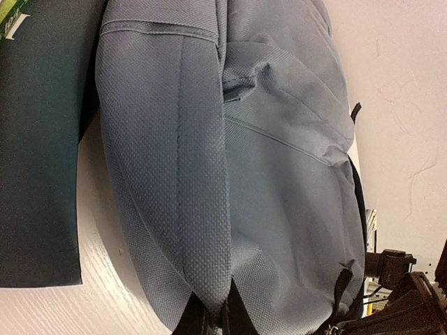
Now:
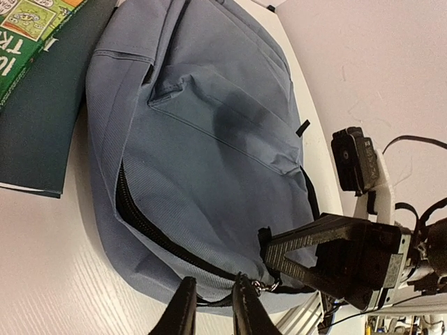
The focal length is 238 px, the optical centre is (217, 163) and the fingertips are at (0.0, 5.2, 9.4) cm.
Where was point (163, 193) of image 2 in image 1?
[249, 271]
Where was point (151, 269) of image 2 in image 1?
out of view
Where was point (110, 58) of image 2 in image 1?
[139, 34]
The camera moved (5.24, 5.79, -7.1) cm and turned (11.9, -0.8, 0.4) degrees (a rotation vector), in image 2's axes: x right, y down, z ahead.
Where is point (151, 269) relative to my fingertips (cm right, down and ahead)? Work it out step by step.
In image 1: out of view, so can't triangulate
Estimated depth ≈ 16.7 cm
Right of the camera ≈ -5.1 cm
Down from the camera ≈ 8.3 cm
From the fingertips = (right, down, depth) - fingertips = (-5.1, 8.3, 16.7) - (0.0, 5.2, 9.4) = (-5.1, 3.1, 7.3) cm
Between the fingers? no
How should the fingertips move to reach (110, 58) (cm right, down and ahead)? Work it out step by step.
In image 1: (139, 34)
Lens distortion: too large to triangulate
Estimated depth ≈ 17.7 cm
Right of the camera ≈ -9.2 cm
Down from the camera ≈ -9.0 cm
From the fingertips = (right, down, depth) - fingertips = (-9.2, -9.0, 17.7) - (0.0, 5.2, 9.4) = (-9.2, -14.2, 8.3) cm
Between the fingers? no
